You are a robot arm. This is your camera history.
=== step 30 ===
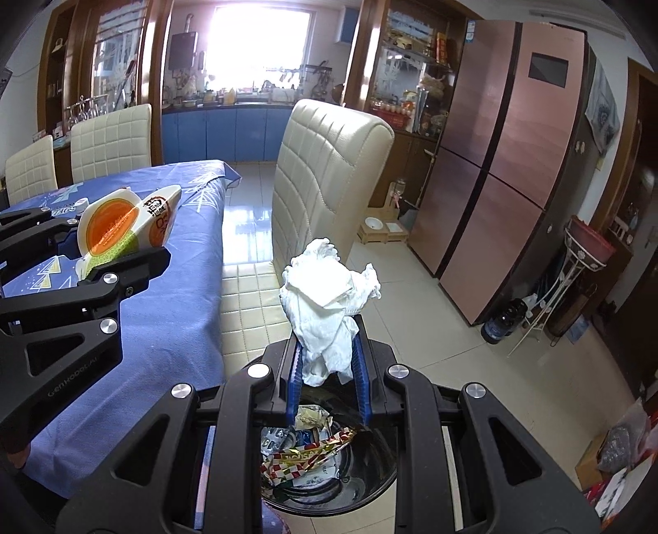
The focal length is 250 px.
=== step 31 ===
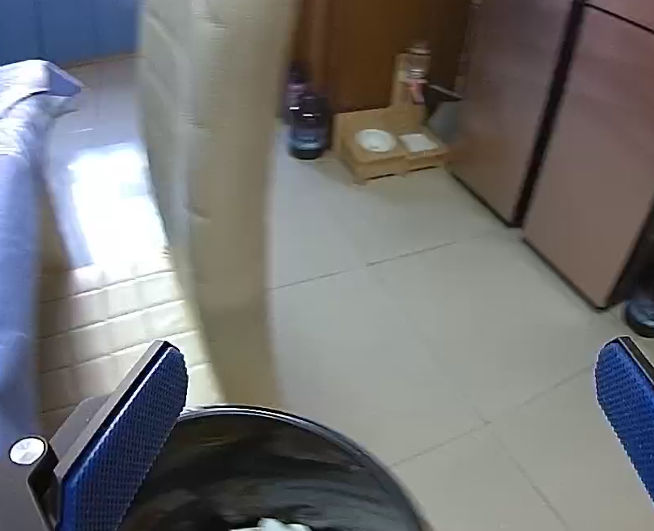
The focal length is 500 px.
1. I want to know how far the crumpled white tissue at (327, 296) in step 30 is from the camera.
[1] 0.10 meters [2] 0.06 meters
1
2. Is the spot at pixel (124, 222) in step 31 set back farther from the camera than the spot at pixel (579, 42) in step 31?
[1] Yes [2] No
1
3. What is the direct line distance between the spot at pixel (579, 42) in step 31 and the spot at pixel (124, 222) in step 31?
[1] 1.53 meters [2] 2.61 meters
1
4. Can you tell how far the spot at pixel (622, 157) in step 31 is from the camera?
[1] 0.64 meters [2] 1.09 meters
2
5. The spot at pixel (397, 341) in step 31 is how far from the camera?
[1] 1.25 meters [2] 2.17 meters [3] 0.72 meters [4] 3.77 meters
1
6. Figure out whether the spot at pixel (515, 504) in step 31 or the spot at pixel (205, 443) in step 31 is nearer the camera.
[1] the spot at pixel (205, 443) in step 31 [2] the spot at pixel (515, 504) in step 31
1
